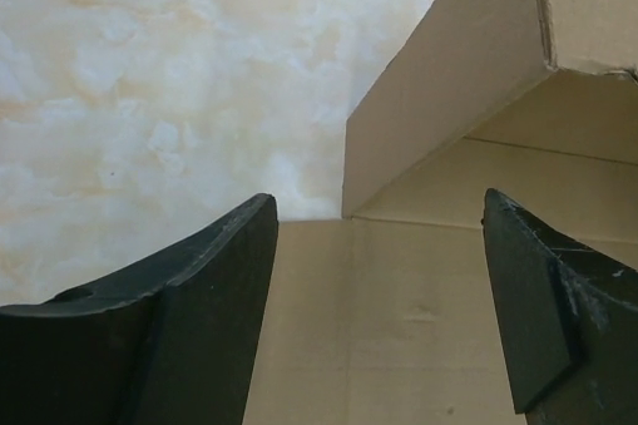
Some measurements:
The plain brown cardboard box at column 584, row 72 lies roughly 69 mm from the fingertips.
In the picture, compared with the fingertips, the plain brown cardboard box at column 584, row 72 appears higher.
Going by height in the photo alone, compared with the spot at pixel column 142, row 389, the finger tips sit higher.
